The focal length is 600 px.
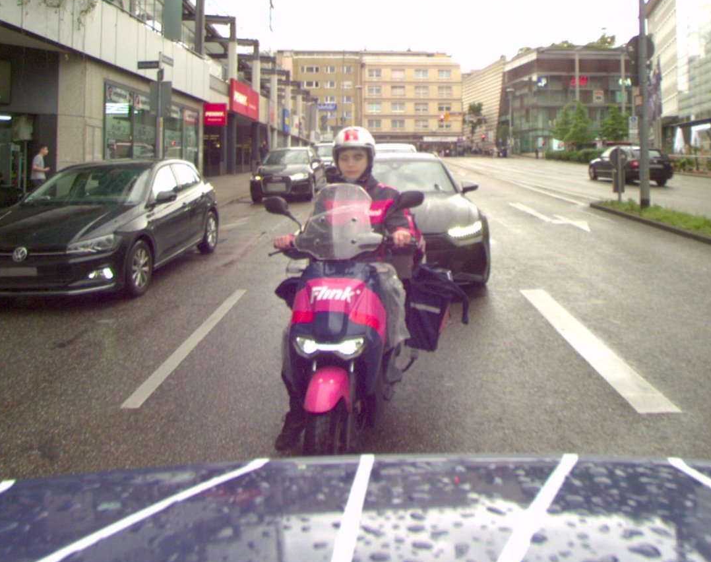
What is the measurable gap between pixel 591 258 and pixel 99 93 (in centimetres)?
1287

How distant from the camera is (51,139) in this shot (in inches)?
556

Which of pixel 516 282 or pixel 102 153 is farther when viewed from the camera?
pixel 102 153

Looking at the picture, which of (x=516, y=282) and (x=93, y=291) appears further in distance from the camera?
(x=516, y=282)

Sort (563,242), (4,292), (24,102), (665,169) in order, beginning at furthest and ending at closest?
(665,169)
(24,102)
(563,242)
(4,292)

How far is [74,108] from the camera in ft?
47.1

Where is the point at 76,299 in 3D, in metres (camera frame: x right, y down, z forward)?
(-2.62, 0.13, 5.86)

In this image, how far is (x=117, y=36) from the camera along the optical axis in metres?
15.4

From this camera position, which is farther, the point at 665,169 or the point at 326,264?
the point at 665,169

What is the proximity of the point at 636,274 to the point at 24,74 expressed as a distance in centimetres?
1350

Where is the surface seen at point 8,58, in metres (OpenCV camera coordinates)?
(-7.94, -5.09, 13.17)

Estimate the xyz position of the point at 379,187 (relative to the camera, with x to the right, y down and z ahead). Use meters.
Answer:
(0.14, -0.54, 3.38)

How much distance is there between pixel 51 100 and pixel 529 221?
1146cm

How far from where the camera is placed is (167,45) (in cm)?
1855

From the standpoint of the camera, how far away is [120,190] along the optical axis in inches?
343

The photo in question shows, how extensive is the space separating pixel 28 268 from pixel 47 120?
10.0 m

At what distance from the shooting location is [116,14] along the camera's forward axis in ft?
49.7

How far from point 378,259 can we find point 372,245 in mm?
81

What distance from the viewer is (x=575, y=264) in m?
8.30

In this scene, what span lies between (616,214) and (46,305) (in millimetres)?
10782

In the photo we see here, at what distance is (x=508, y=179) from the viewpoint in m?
25.2

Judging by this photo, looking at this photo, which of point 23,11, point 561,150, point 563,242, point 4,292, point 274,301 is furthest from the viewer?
point 561,150

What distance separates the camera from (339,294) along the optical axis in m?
3.09
